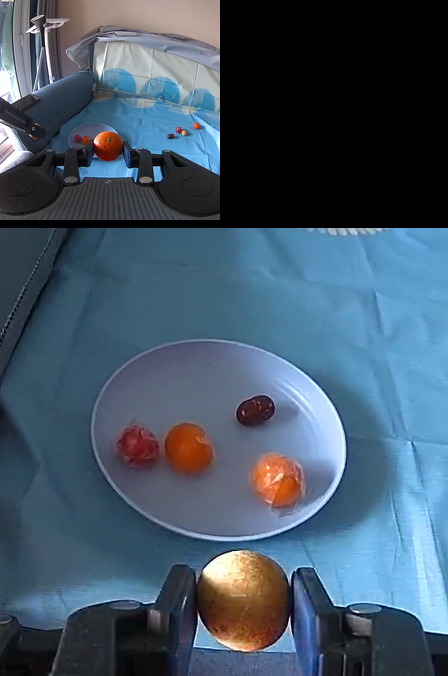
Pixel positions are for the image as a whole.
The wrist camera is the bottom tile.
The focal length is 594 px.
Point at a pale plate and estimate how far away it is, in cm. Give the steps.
Location: (312, 416)
Opposite edges: (91, 422), (346, 459)
Apparent span = √((346 - 91)² + (459 - 422)²) = 258 px
Actual span ≈ 19.8 cm
Depth = focal length · actual span / apparent span = 594 · 19.8 / 258 = 45.6 cm
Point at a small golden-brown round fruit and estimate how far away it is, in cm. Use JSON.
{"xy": [244, 600], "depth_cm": 12.8}
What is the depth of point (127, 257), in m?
0.620
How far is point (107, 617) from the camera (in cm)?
9.5
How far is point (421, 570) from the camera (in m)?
0.429
